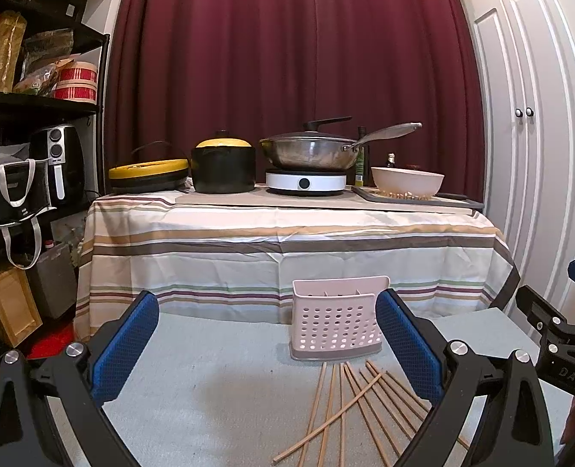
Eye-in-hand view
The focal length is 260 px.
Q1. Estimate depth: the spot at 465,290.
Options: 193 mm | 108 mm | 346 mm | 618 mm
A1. 618 mm

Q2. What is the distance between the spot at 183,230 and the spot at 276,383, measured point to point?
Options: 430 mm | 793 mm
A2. 430 mm

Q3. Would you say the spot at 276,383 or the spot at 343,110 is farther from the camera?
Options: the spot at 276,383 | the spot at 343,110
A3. the spot at 343,110

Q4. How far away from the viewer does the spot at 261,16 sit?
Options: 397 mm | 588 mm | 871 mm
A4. 871 mm

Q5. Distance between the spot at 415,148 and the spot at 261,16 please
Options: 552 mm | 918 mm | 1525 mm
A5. 918 mm

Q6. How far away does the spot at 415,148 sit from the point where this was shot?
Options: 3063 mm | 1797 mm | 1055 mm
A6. 1055 mm

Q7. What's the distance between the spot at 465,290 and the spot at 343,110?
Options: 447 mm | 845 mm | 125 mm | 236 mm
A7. 845 mm

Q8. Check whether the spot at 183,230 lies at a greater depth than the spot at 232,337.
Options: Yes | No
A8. Yes

